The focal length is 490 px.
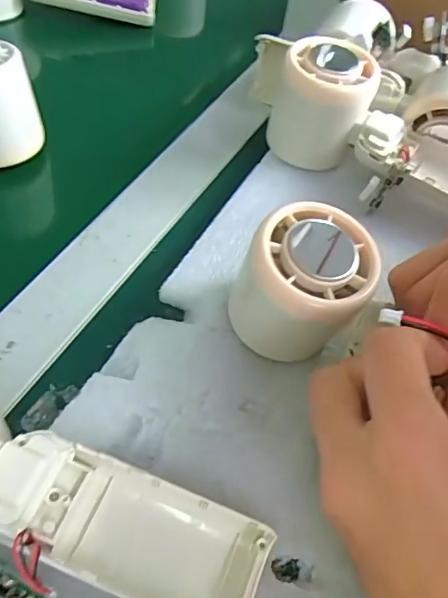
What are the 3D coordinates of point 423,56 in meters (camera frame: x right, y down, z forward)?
(0.133, -0.160, 0.362)

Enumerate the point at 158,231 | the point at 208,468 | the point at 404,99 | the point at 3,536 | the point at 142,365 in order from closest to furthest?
the point at 3,536 < the point at 208,468 < the point at 142,365 < the point at 158,231 < the point at 404,99

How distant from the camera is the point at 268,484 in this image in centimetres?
20.3

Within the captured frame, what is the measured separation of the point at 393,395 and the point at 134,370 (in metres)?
0.123

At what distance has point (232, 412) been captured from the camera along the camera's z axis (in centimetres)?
22.3

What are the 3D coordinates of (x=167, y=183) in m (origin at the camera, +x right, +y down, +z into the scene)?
(-0.037, -0.072, 0.325)

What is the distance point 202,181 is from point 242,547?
0.229 meters

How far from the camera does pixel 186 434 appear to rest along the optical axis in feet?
0.696

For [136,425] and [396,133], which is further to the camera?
[396,133]

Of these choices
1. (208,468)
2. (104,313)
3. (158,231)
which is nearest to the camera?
(208,468)

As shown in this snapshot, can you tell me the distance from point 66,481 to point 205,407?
69 mm

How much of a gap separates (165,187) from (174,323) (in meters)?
0.113

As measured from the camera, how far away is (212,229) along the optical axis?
0.289 meters

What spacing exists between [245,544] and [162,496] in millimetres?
37

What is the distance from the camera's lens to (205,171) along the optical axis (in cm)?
33.9

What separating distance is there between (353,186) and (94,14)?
277 mm

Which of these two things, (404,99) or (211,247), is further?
(404,99)

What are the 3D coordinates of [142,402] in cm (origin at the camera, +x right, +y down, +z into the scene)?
(-3.7, 4.7, 21.8)

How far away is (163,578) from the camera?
0.560ft

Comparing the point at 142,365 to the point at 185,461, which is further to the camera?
the point at 142,365

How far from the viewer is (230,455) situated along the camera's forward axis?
0.209 meters

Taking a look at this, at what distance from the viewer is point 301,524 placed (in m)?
0.195

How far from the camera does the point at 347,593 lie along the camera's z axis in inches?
7.05
